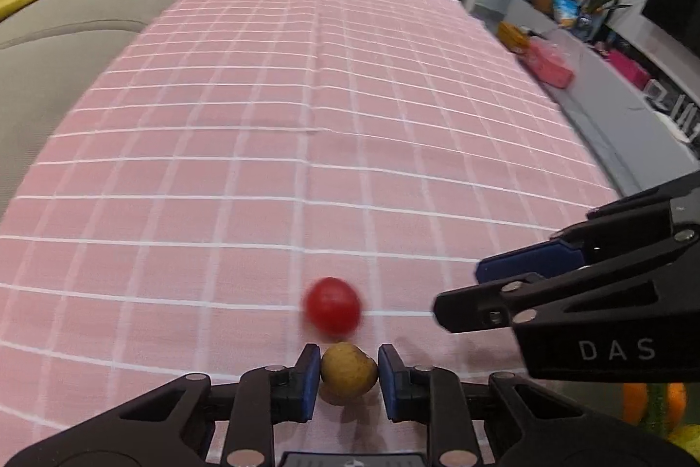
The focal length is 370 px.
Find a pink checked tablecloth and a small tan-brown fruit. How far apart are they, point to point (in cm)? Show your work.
Pink checked tablecloth: at (253, 161), depth ≈ 25.2 cm
Small tan-brown fruit: at (348, 371), depth ≈ 14.0 cm
Difference in the image plane ≈ 13.7 cm
Depth difference = 25.2 − 14.0 = 11.2 cm
Total distance = √(difference in the image plane² + depth difference²) = √(13.7² + 11.2²) = 17.7 cm
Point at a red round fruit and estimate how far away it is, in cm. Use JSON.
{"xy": [331, 305], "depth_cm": 18.2}
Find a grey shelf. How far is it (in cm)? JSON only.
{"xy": [609, 88], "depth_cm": 124.3}
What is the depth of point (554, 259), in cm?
15.6
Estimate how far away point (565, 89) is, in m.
1.54
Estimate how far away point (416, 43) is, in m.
0.45
